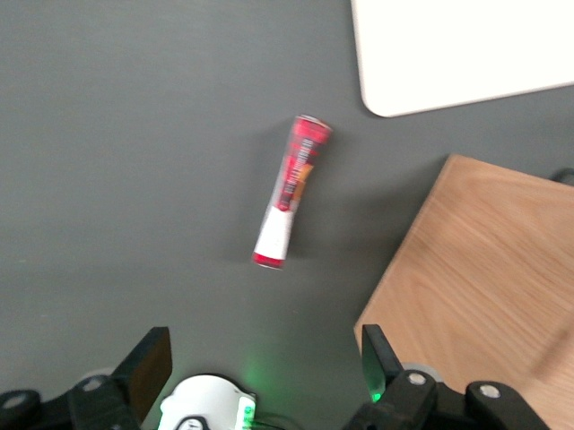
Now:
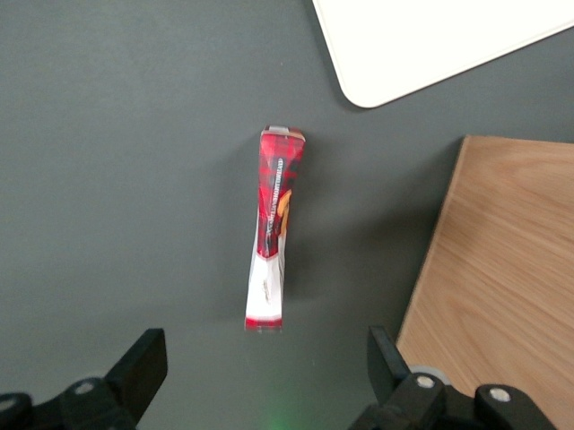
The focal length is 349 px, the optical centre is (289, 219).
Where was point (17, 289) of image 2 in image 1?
[78, 201]
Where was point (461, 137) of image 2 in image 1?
[447, 154]
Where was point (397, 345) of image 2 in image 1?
[365, 310]
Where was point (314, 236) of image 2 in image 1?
[318, 208]
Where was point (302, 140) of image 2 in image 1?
[329, 129]
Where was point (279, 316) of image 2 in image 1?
[281, 258]
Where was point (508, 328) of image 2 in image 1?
[445, 294]
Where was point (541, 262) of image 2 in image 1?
[475, 249]
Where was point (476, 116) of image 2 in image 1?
[463, 140]
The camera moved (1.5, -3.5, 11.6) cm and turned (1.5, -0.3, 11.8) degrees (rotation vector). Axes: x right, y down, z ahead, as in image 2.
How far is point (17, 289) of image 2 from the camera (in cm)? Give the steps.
Match in image 1: (78, 201)
Lens distortion: small
Corrected for the turn = (78, 201) rotated by (-1.5, 0.3, -11.8) degrees = (82, 253)
Disparity in x = 82 - 17 = 65 px
Pixels from centre = 82 - 289 = -207 px
Depth = (focal length × move right - pixels from centre × move ahead) / disparity = (349 × 1.5 - (-207) × 11.6) / 65 = (523.5 - (-2401.2)) / 65 = 2924.7 / 65 = 45.0 cm
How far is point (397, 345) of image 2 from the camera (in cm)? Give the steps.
Match in image 1: (365, 310)
Lens distortion: small
Corrected for the turn = (365, 310) rotated by (-1.5, 0.3, -11.8) degrees = (386, 302)
Disparity in y = 302 - 345 = -43 px
Pixels from centre = 302 - 219 = 83 px
Depth = (focal length × move down - pixels from centre × move ahead) / disparity = (349 × (-3.5) - 83 × 11.6) / (-43) = (-1221.5 - 962.8) / (-43) = -2184.3 / (-43) = 50.8 cm
